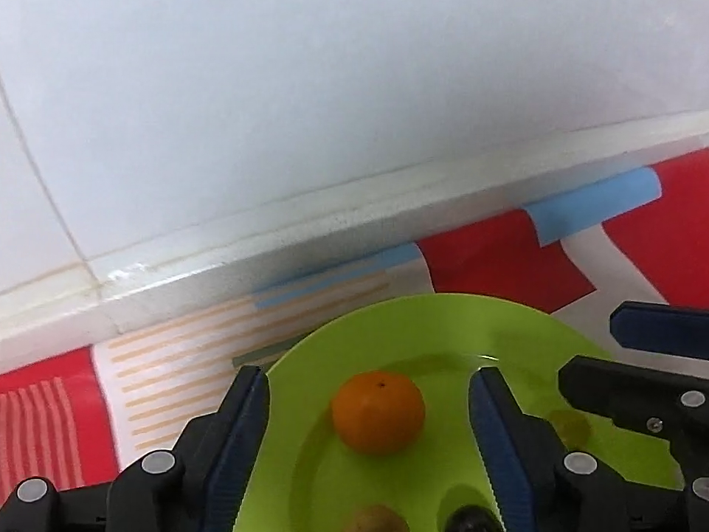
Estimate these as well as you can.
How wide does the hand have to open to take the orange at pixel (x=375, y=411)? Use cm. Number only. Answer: 4.2
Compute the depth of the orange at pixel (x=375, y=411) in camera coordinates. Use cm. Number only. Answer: 18.5
